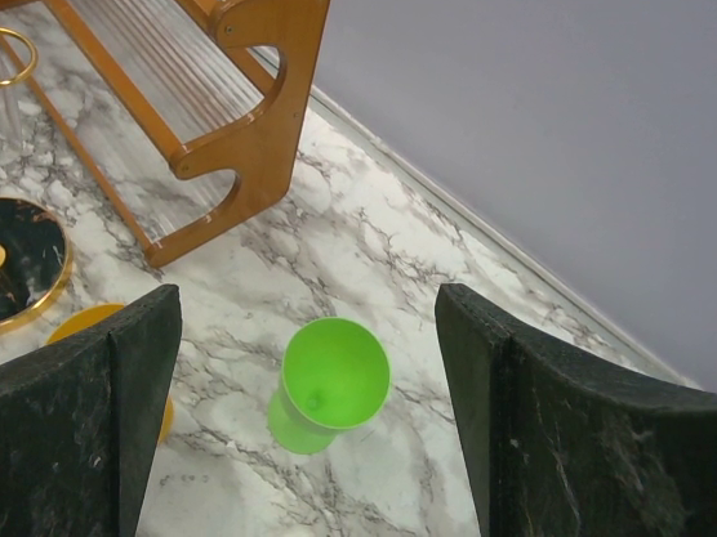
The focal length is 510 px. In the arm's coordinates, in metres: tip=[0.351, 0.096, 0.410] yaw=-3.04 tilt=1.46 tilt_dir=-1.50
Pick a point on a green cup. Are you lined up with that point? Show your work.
Green cup: pixel (334, 385)
Where the gripper would land if it went straight down: (236, 475)
Gap right in the picture ≈ 0.078 m
Gap up in the picture ≈ 0.064 m
Picture right, in the arm's axes = (cos(yaw), sin(yaw)) = (cos(-3.04), sin(-3.04)) = (-0.995, -0.101)
Picture up, in the arm's axes = (-sin(yaw), cos(yaw)) = (0.101, -0.995)
Move = gap right · picture right + gap up · picture up = 0.078 · (-0.995, -0.101) + 0.064 · (0.101, -0.995) = (-0.071, -0.072) m
Target = tip + move = (0.351, 0.096) + (-0.071, -0.072) = (0.280, 0.024) m
Distance to move = √((-0.071)² + (-0.072)²) = 0.101 m
Lined up (within 0.02 m)? 0.101 ≥ 0.02, so no
